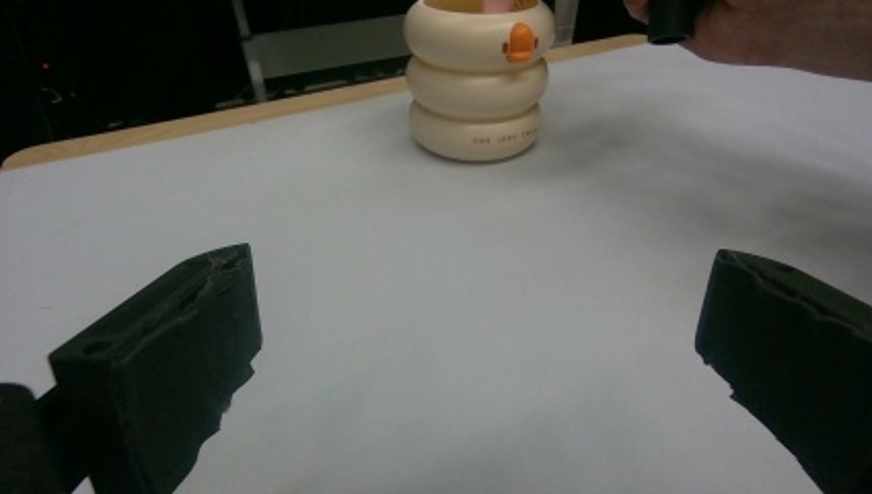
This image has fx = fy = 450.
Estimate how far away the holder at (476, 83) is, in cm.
31.2
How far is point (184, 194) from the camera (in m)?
0.30
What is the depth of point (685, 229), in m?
0.26
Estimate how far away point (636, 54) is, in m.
0.54
